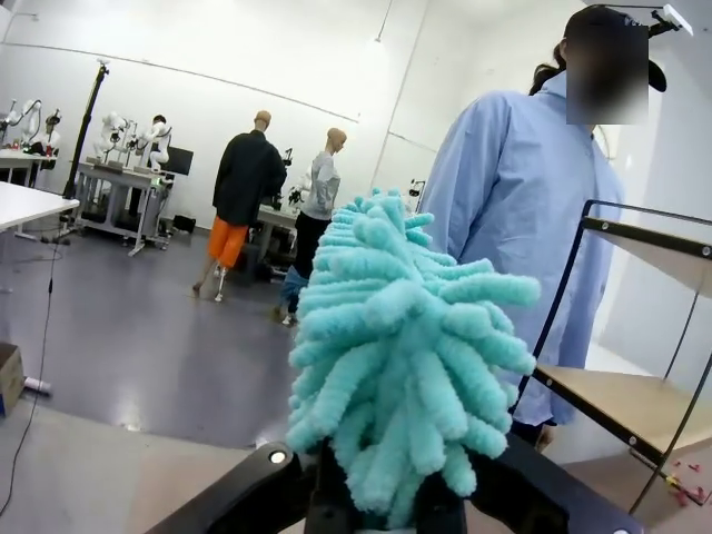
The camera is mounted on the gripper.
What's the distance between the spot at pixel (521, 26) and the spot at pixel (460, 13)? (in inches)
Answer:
50.0
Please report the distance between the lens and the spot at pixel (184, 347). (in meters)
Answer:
2.486
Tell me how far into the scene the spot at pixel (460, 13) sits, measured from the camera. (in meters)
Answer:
5.458
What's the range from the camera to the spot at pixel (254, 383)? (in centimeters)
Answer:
235.9
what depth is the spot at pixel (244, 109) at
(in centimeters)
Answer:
544.8
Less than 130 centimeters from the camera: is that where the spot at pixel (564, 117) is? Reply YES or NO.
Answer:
YES
